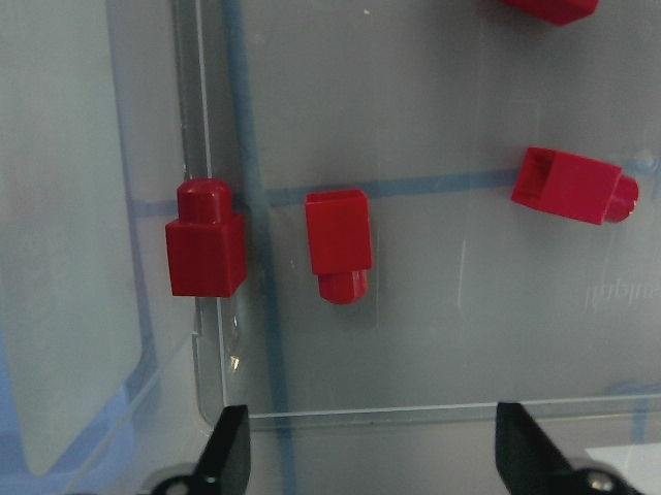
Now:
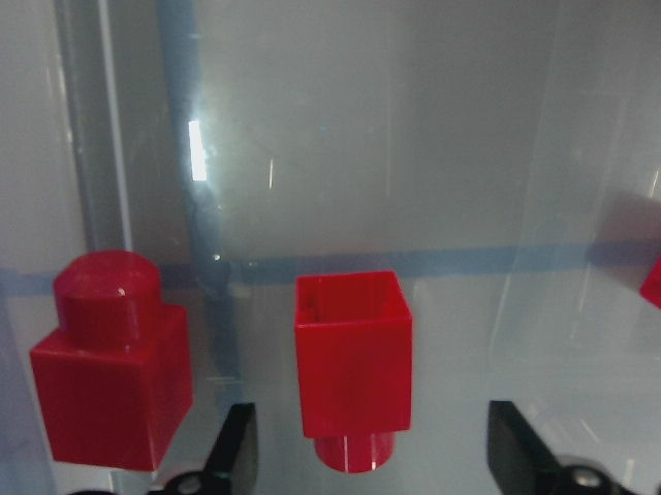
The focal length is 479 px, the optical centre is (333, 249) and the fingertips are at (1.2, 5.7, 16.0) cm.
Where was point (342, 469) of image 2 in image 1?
[336, 302]
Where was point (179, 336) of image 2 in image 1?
[239, 229]
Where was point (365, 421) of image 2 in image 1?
[346, 259]
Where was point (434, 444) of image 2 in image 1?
[399, 312]
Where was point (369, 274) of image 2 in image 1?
[346, 191]
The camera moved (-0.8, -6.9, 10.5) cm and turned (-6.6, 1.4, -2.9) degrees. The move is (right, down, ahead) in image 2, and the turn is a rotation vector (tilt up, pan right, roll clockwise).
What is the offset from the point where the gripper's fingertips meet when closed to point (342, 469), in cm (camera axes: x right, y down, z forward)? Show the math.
Match in image 1: (336, 302)
Lens distortion: small
With the camera's turn undone = (336, 302) rotated by (6.6, -1.4, 2.9) degrees = (323, 246)
Shift in y = 246 − 469 = -223 px
Pixels from centre = 246 − 249 = -3 px
Depth = (focal length × move down − pixels from centre × move ahead) / shift = (479 × (-6.9) − (-3) × 10.5) / (-223) = (-3305.1 − (-31.5)) / (-223) = -3273.6 / (-223) = 14.7 cm
Right of the camera = (x − centre x) × depth / focal length = (342 − 333) × 14.7 / 479 = 0.3 cm
Down from the camera = (y − centre y) × depth / focal length = (469 − 249) × 14.7 / 479 = 6.8 cm
Offset = (right, down, depth) − fingertips = (0.3, 6.8, 14.7) − (1.2, 5.7, 16.0) = (-0.9, 1.1, -1.3) cm
Between the fingers? yes
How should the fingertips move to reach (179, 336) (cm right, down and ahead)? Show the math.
Match in image 1: (239, 229)
Lens distortion: small
With the camera's turn undone = (239, 229) rotated by (6.6, -1.4, 2.9) degrees = (228, 168)
Shift in y = 168 − 336 = -168 px
Pixels from centre = 168 − 249 = -81 px
Depth = (focal length × move down − pixels from centre × move ahead) / shift = (479 × (-6.9) − (-81) × 10.5) / (-168) = (-3305.1 − (-850.5)) / (-168) = -2454.6 / (-168) = 14.6 cm
Right of the camera = (x − centre x) × depth / focal length = (179 − 333) × 14.6 / 479 = -4.7 cm
Down from the camera = (y − centre y) × depth / focal length = (336 − 249) × 14.6 / 479 = 2.7 cm
Offset = (right, down, depth) − fingertips = (-4.7, 2.7, 14.6) − (1.2, 5.7, 16.0) = (-5.9, -3.0, -1.4) cm
Between the fingers? no
